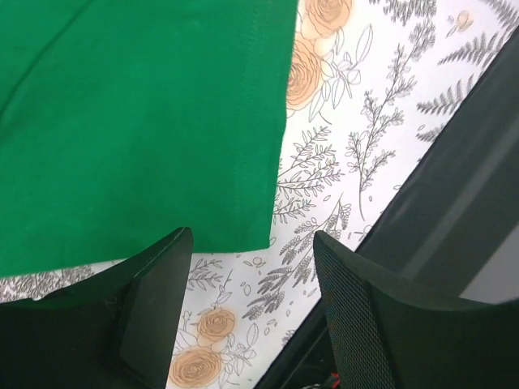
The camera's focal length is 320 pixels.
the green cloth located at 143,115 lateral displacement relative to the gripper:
left: 5.7 centimetres
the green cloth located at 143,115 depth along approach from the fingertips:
5.8 centimetres
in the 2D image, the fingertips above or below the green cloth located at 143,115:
below
